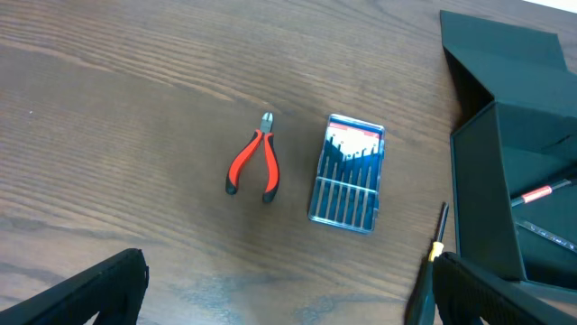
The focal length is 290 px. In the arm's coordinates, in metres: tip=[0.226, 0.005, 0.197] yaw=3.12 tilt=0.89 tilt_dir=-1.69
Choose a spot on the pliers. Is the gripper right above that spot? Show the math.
Pliers: at (263, 132)
Going straight down, the gripper lands at: (263, 286)
Gap right in the image ~ -0.008 m
Gap up in the image ~ 0.168 m
Image right, in the arm's axes = (cos(yaw), sin(yaw)) = (cos(3.12), sin(3.12)) = (-1.000, 0.022)
Image up, in the arm's axes = (-sin(yaw), cos(yaw)) = (-0.022, -1.000)
Move = gap right * image right + gap up * image up = -0.008 * (-1.000, 0.022) + 0.168 * (-0.022, -1.000) = (0.004, -0.168) m
New position = tip + move = (0.226, 0.005) + (0.004, -0.168) = (0.230, -0.163) m
Length of the move = sqrt(0.004**2 + (-0.168)**2) = 0.168 m
Lined up (within 0.02 m)? 0.168 >= 0.02, so no
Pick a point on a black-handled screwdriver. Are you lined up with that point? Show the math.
Black-handled screwdriver: at (424, 302)
Going straight down, the gripper lands at: (263, 286)
Gap right in the image ~ 0.158 m
Gap up in the image ~ -0.015 m
Image right, in the arm's axes = (cos(yaw), sin(yaw)) = (cos(3.12), sin(3.12)) = (-1.000, 0.022)
Image up, in the arm's axes = (-sin(yaw), cos(yaw)) = (-0.022, -1.000)
Move = gap right * image right + gap up * image up = 0.158 * (-1.000, 0.022) + (-0.015) * (-0.022, -1.000) = (-0.158, 0.018) m
New position = tip + move = (0.226, 0.005) + (-0.158, 0.018) = (0.068, 0.023) m
Length of the move = sqrt((-0.158)**2 + 0.018**2) = 0.159 m
Lined up (within 0.02 m)? 0.159 >= 0.02, so no
